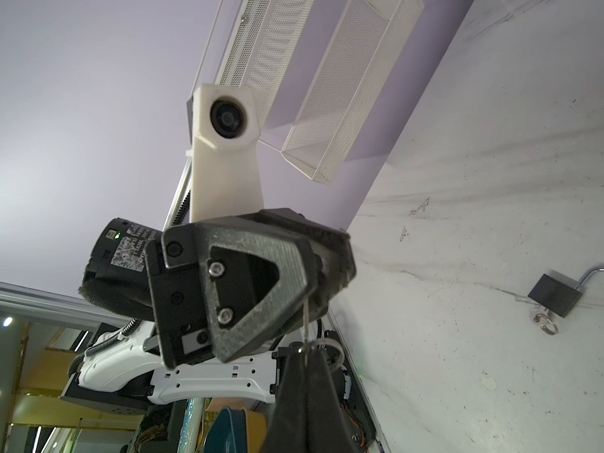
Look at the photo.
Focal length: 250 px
distance from the spot at (115, 176) to the key at (305, 319)?
~59.7 cm
Is it the key at (305, 319) or the spot at (130, 268) that's farther from the camera?
I'd go with the spot at (130, 268).
The spot at (115, 176) — depth?
Roughly 53.3 cm from the viewpoint.
Quick one: depth of the spot at (183, 245)?
Looks like 13.2 cm.
